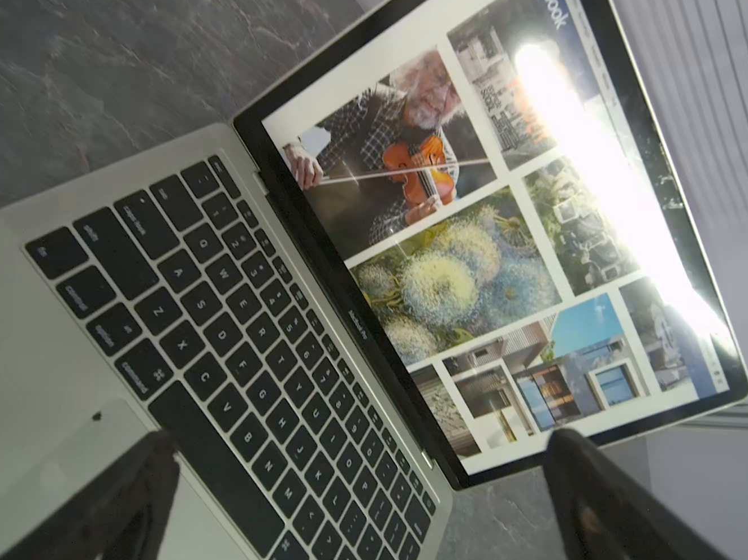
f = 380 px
finger-to-laptop gap	16.2 cm
